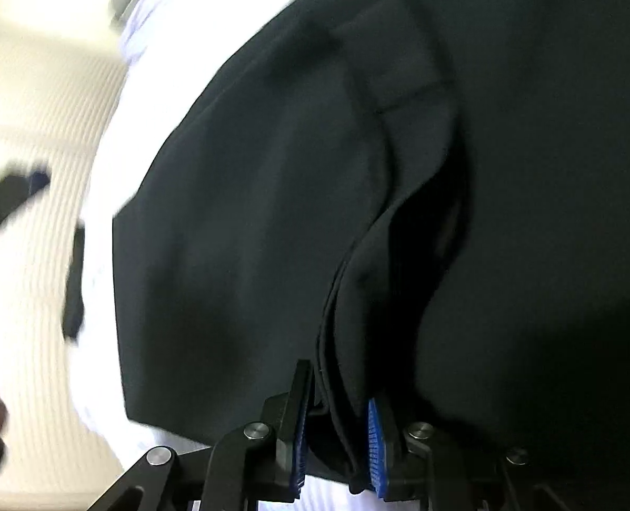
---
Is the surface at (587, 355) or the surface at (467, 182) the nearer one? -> The surface at (587, 355), I think.
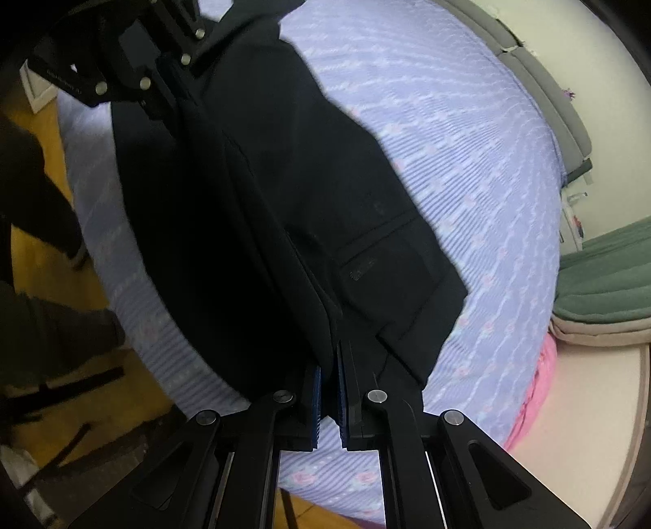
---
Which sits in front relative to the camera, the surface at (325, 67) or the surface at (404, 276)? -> Closer: the surface at (404, 276)
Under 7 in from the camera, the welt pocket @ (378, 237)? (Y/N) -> N
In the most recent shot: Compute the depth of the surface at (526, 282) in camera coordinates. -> It's 14.7 in away.
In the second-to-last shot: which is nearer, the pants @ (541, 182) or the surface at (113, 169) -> the pants @ (541, 182)
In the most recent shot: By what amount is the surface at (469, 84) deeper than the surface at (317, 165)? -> My estimate is 12.3 in.
